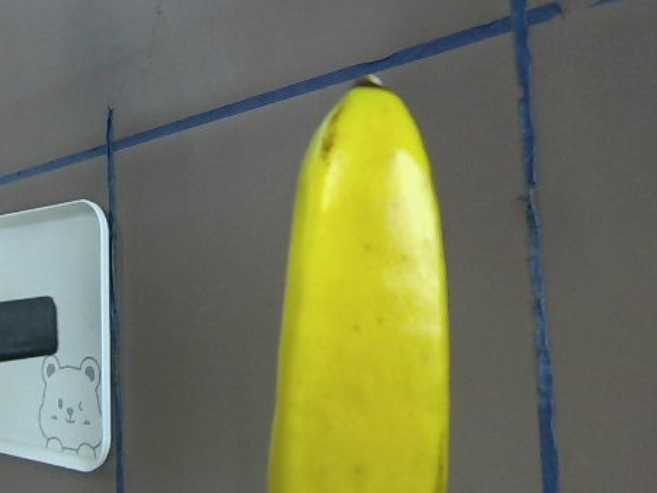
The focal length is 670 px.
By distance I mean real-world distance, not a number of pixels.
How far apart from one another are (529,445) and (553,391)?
0.036 m

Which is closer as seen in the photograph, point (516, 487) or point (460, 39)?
point (516, 487)

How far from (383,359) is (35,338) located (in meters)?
0.208

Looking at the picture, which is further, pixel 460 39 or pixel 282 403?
pixel 460 39

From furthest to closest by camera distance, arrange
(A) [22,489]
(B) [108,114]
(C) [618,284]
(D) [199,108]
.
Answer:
(A) [22,489] > (B) [108,114] > (D) [199,108] > (C) [618,284]

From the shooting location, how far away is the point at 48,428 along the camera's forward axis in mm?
684

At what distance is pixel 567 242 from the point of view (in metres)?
0.403

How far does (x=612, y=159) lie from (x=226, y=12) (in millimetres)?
337

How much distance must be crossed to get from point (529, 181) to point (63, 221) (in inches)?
18.87

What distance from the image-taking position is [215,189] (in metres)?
0.567

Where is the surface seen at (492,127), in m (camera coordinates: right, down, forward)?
(0.102, -0.074, 0.434)

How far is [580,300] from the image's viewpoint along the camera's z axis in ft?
1.302

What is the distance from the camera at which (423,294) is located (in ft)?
0.433

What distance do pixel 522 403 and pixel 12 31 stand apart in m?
0.688

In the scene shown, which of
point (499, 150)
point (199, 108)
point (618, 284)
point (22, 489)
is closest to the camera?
point (618, 284)

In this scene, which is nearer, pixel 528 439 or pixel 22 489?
pixel 528 439

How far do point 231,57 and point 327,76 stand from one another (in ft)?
0.336

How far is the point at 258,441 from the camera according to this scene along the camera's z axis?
1.719 feet

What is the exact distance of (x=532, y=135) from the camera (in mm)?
420

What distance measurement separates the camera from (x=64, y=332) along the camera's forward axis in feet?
2.217

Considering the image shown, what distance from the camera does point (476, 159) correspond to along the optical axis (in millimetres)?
439

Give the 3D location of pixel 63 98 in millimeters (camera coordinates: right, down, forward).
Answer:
(-280, -157, 700)

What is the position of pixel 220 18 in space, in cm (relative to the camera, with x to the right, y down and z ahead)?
(-9.2, -19.3, 57.5)
